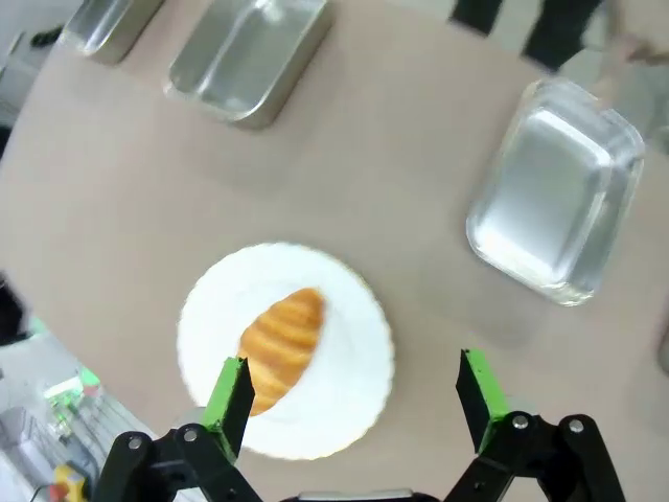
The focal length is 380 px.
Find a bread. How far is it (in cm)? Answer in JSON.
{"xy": [279, 342], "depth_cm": 33.7}
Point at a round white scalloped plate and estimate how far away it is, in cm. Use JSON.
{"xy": [338, 397], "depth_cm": 35.2}
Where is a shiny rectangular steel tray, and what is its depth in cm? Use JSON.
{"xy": [547, 214], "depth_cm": 32.6}
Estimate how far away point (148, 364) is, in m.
0.403
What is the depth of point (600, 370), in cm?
31.1
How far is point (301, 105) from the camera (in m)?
0.372
